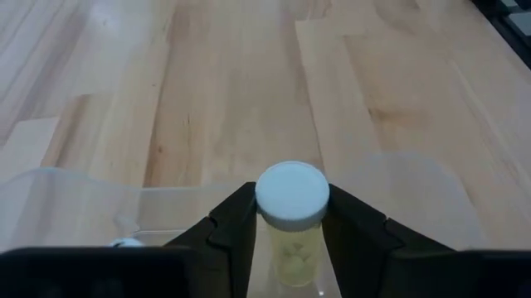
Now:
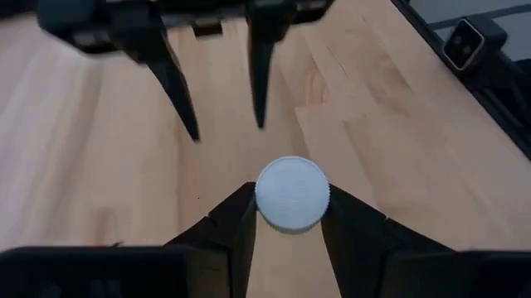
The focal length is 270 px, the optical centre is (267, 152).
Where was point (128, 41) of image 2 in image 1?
moved
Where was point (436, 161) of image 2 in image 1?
[438, 78]
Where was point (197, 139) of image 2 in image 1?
moved
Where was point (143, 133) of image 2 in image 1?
[133, 34]
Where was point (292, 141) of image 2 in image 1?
[286, 49]
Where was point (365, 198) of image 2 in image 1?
[355, 104]
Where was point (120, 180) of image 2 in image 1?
[103, 72]
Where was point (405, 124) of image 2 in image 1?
[410, 43]
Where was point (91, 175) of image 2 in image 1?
[74, 66]
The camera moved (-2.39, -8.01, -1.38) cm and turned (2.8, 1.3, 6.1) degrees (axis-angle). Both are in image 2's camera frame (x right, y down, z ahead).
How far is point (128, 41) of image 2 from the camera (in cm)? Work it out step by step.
Same point in image 1: it moved, so can't triangulate
Estimated depth ~ 15.2 cm
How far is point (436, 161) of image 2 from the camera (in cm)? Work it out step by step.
Same point in image 1: (438, 78)
Lens distortion: small
With the camera's turn undone = (438, 78) rotated by (-2.8, -1.3, -6.1) degrees = (419, 76)
Disparity in y = 76 - 161 = -85 px
Pixels from centre = 76 - 152 = -76 px
Depth = (focal length * move down - pixels from centre * move ahead) / disparity = (270 * (-8.01) - (-76) * (-1.38)) / (-85) = (-2162.7 - 104.88) / (-85) = -2267.58 / (-85) = 26.7 cm
